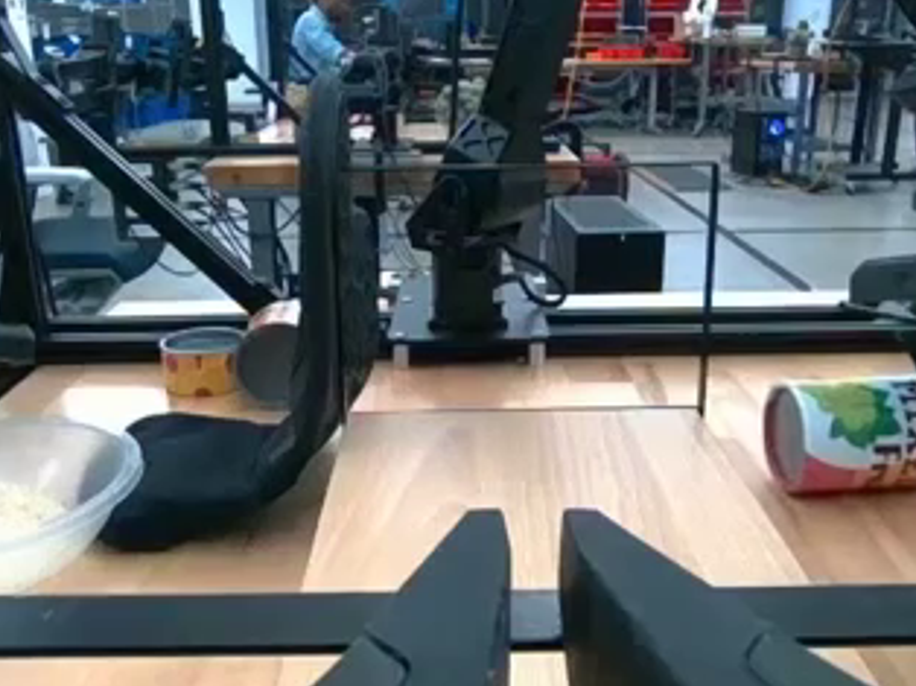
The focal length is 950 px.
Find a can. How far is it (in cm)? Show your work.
Location: (856, 439)
Opposite edges: (856, 381), (862, 489)
Span in pixels = sqrt((862 - 856)**2 + (489 - 381)**2) = 108 px
Real span ~ 5.9 cm
Distance from the camera = focal length * real span / span in pixels = 950 * 5.9 / 108 = 51.9 cm
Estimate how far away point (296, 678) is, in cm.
38.1
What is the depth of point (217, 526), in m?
0.49
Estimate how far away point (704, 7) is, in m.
4.70
